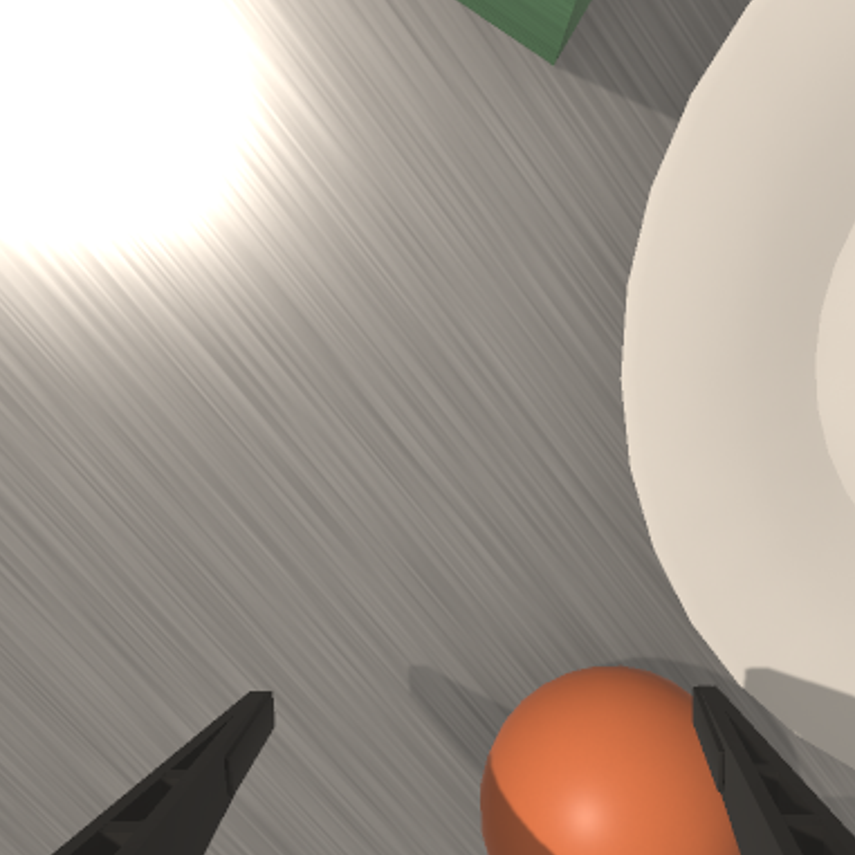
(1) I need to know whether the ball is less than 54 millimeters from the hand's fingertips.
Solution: yes
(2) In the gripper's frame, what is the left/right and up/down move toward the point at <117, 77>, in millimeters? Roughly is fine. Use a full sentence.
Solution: To line the gripper up with the point at <117, 77>, it should move 71 millimeters left and 110 millimeters up.
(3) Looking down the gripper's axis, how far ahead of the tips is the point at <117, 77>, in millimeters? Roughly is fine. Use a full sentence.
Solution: In the pointing direction, the distance still to close between the jaws and the point at <117, 77> is 38 millimeters.
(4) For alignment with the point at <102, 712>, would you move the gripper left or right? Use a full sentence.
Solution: To bring the tool in line with the point at <102, 712>, nudge it left.
